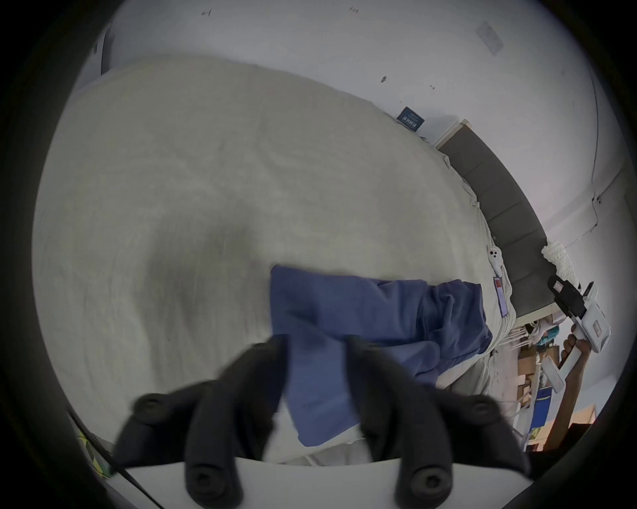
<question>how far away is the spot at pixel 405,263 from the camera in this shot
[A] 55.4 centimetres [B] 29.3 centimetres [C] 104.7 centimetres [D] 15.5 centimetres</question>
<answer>B</answer>
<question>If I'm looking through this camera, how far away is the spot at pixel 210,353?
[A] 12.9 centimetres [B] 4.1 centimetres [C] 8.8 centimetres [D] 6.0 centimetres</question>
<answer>A</answer>
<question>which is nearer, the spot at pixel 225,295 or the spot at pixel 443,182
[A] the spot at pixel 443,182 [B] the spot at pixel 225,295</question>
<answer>B</answer>
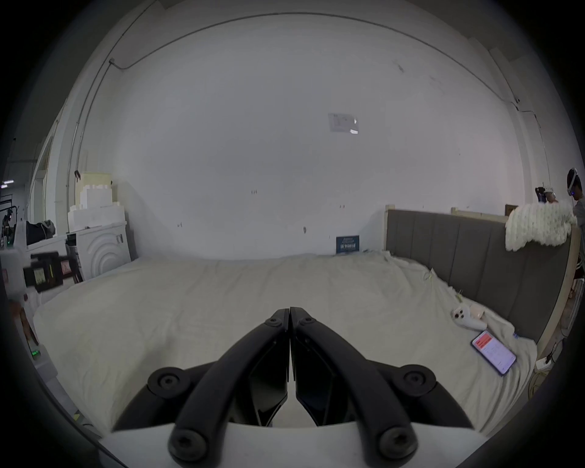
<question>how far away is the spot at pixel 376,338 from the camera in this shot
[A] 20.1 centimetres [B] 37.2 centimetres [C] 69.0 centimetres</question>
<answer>B</answer>
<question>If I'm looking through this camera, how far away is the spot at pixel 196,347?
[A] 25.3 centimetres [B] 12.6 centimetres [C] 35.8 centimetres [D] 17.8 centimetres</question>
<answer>C</answer>
